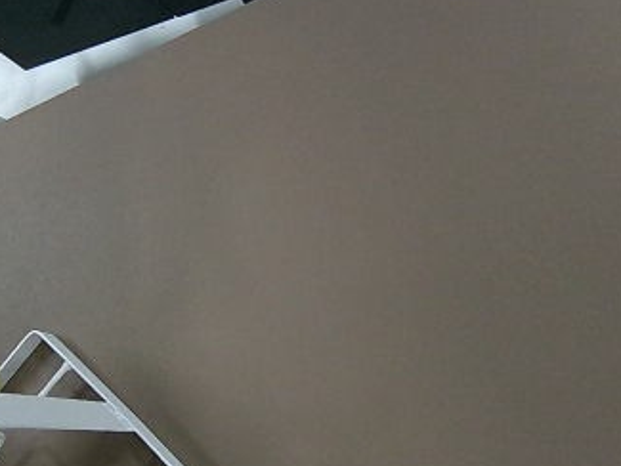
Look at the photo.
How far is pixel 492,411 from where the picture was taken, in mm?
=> Around 397 millimeters.
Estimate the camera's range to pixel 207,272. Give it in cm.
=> Around 44.4 centimeters.
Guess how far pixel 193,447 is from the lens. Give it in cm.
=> Around 42.6 centimeters.
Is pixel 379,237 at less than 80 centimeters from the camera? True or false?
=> True.
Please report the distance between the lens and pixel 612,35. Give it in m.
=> Around 0.423 meters.
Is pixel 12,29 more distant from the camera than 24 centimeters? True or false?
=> True.
